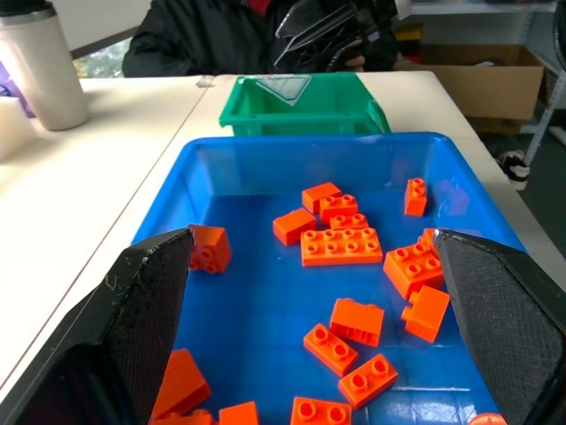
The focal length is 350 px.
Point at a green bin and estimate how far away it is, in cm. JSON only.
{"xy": [334, 104], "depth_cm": 41.9}
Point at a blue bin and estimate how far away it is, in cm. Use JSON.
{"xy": [248, 316], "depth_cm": 23.2}
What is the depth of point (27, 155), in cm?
45.3
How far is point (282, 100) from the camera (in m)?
0.420
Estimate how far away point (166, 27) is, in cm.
83.1
